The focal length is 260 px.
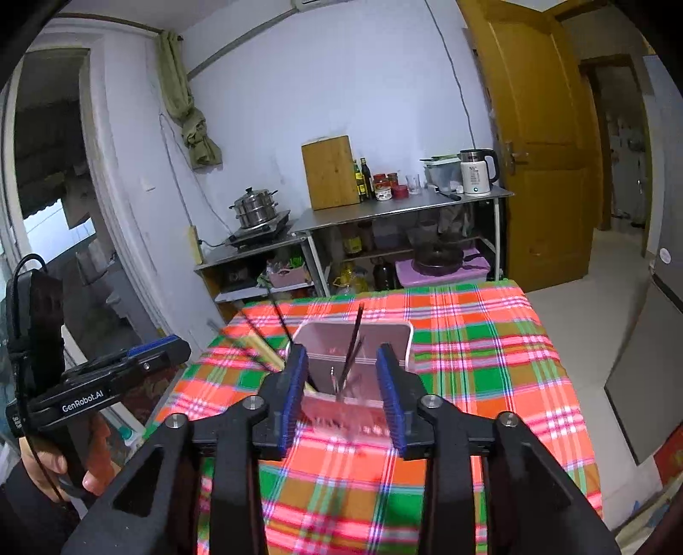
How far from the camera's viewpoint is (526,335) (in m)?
0.364

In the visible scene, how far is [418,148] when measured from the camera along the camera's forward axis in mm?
1441

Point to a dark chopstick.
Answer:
(354, 337)

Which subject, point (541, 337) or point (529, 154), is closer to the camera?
point (541, 337)

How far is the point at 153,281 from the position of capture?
45.44 inches

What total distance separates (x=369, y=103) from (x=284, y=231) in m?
0.971

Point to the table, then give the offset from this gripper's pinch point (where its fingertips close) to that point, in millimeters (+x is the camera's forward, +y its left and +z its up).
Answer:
[534,363], offset (184, -302, -83)

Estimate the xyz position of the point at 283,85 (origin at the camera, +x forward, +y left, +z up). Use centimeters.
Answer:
(131.5, 36.5, 131.5)

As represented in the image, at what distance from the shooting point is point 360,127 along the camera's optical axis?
4.674ft

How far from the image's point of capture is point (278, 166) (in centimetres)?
159.4

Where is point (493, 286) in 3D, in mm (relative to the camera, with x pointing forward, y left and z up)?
(538, -358, 0)

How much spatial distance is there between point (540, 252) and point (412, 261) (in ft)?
2.899

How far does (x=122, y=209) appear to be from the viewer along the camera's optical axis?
3.143ft

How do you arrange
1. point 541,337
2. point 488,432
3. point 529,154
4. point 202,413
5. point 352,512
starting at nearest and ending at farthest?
1. point 488,432
2. point 352,512
3. point 541,337
4. point 202,413
5. point 529,154

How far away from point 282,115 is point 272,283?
1101 mm

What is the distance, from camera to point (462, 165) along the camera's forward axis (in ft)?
3.664

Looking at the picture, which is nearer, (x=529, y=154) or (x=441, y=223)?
(x=529, y=154)

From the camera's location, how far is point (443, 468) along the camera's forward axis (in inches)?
1.99

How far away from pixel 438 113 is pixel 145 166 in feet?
5.806
